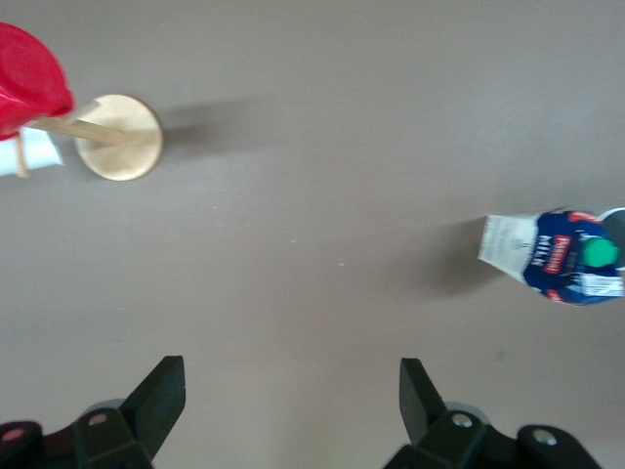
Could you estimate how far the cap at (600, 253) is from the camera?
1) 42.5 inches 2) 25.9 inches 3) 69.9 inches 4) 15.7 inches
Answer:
4) 15.7 inches
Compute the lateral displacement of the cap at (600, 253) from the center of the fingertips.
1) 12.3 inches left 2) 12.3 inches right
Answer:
2) 12.3 inches right
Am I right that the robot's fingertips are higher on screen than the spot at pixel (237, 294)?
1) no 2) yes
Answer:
1) no
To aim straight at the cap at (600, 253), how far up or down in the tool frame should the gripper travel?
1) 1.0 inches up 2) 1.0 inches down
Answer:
1) 1.0 inches up
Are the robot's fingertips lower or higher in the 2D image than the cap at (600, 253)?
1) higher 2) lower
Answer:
2) lower
